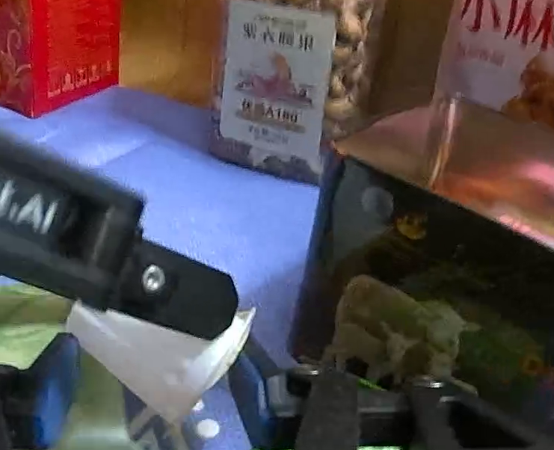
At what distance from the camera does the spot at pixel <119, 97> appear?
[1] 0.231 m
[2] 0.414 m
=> 2
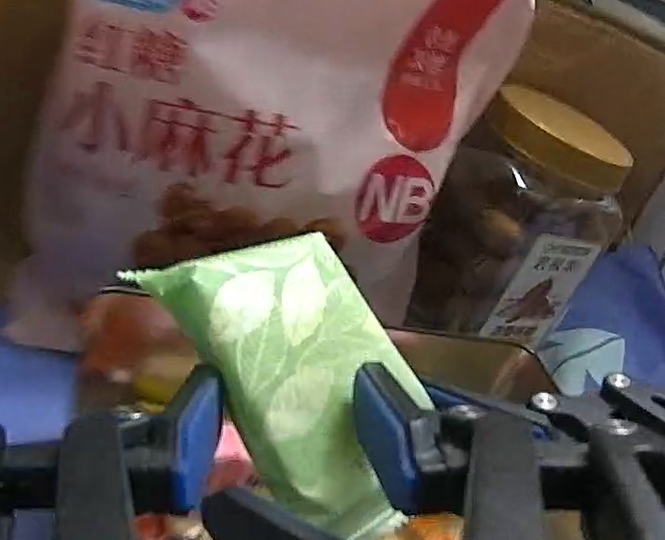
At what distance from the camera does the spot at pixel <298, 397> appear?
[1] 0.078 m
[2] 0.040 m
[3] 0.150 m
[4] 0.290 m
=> 3
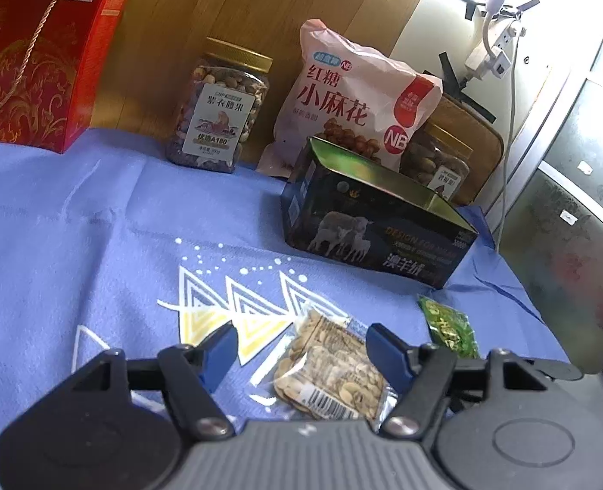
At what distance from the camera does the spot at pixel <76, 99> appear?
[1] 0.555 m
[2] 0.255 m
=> 2
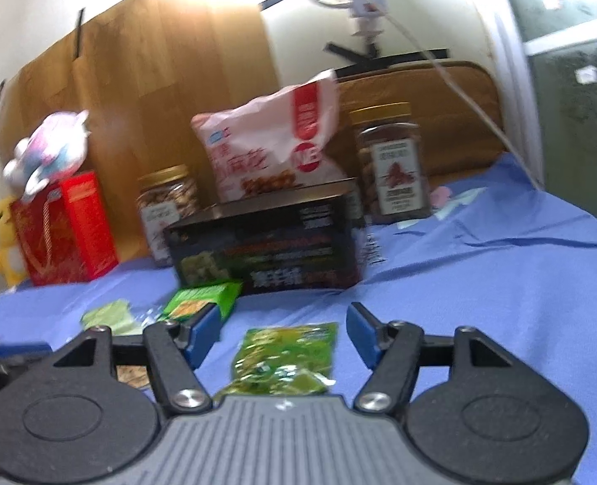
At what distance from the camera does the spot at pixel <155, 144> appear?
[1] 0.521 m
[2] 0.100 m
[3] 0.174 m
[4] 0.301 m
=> 1
